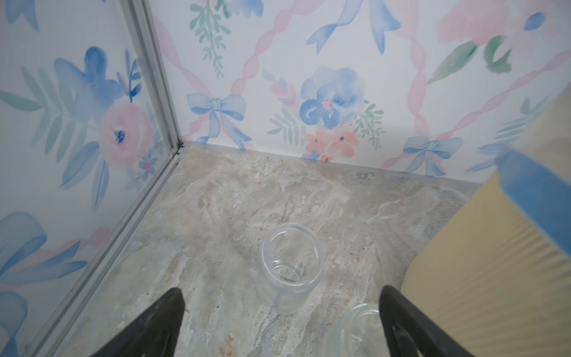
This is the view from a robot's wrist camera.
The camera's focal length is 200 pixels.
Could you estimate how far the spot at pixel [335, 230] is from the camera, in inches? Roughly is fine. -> About 15in.
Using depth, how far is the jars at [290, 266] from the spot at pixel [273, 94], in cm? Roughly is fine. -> About 36cm.
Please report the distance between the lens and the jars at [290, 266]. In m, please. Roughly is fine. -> About 0.33m.
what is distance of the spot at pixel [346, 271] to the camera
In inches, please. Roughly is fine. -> About 13in.
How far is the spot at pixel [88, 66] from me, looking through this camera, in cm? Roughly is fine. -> About 30cm.
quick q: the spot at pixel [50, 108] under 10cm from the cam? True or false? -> False.
